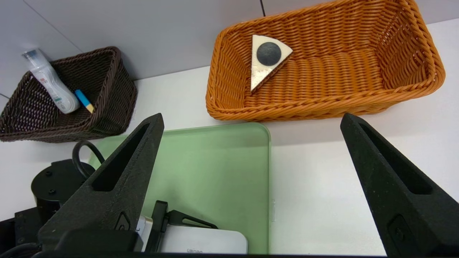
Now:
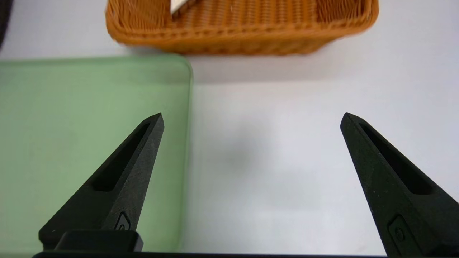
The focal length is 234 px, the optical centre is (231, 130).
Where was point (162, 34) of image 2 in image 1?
[248, 111]
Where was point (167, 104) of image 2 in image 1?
[249, 163]
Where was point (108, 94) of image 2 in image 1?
[201, 156]
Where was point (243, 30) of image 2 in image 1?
[314, 103]
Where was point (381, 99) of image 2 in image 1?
out of view
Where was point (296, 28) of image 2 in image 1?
[363, 96]
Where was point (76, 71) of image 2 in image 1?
[178, 139]
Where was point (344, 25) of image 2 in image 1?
[410, 88]
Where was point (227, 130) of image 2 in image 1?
[304, 186]
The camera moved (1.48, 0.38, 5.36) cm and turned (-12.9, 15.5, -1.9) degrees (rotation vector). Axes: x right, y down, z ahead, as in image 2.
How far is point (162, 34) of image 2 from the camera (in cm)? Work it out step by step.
In image 1: (248, 111)
Lens distortion: small
With the camera's turn undone = (248, 111) rotated by (12.9, -15.5, 1.9) degrees = (185, 54)
Parallax in x = 185 - 162 = 23 px
Pixels from centre = 185 - 231 = -46 px
Depth = (focal length × move right - pixels from centre × move ahead) / parallax = (234 × 1.48 - (-46) × 5.36) / 23 = (346.32 - (-246.56)) / 23 = 592.88 / 23 = 25.8 cm
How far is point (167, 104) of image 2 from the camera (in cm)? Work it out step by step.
In image 1: (249, 163)
Lens distortion: small
With the camera's turn undone = (249, 163) rotated by (12.9, -15.5, 1.9) degrees = (185, 109)
Parallax in x = 185 - 167 = 18 px
Pixels from centre = 185 - 231 = -46 px
Depth = (focal length × move right - pixels from centre × move ahead) / parallax = (234 × 1.48 - (-46) × 5.36) / 18 = (346.32 - (-246.56)) / 18 = 592.88 / 18 = 32.9 cm
